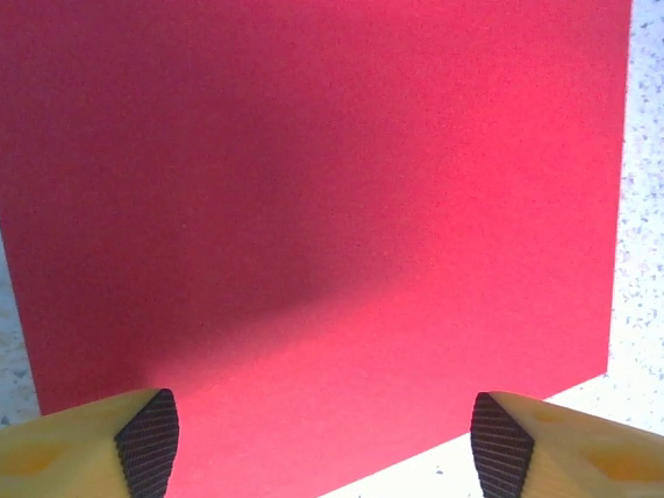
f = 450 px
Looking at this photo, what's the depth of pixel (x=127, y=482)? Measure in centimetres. about 7.2 centimetres
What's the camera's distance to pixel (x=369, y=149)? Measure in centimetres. about 11.7 centimetres
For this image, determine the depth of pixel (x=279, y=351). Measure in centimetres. about 11.4 centimetres
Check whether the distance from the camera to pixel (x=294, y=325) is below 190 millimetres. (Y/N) Y
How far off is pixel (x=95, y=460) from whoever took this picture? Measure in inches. about 2.5 inches
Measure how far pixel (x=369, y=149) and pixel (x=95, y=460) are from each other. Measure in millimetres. about 88 millimetres
